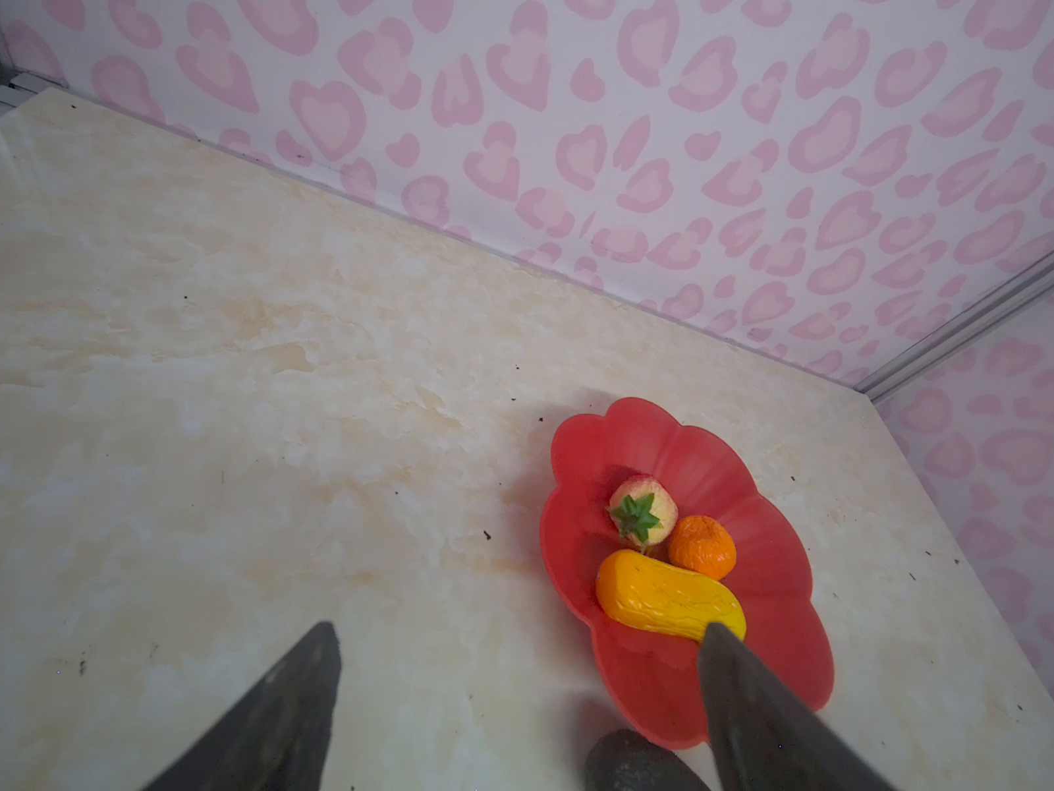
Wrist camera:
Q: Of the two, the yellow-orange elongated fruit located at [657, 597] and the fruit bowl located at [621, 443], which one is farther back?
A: the fruit bowl
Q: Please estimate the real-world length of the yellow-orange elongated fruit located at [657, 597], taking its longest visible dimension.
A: 11.7 centimetres
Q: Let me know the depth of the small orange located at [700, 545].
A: 35.1 centimetres
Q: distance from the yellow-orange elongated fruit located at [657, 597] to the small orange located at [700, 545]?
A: 7.0 centimetres
